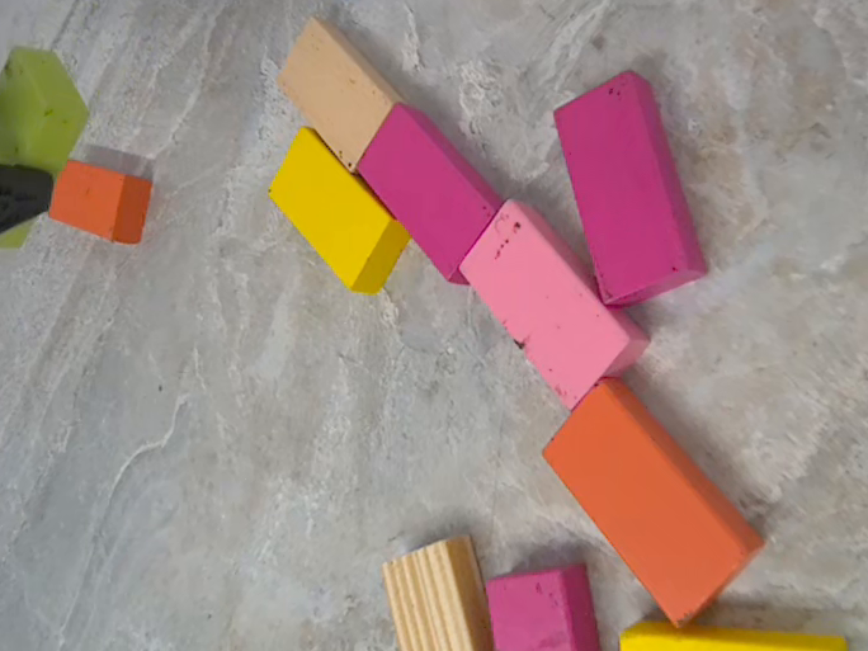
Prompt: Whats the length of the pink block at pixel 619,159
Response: 0.063 m

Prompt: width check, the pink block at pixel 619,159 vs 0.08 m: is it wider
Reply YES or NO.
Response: NO

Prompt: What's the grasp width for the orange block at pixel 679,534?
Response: 0.033 m

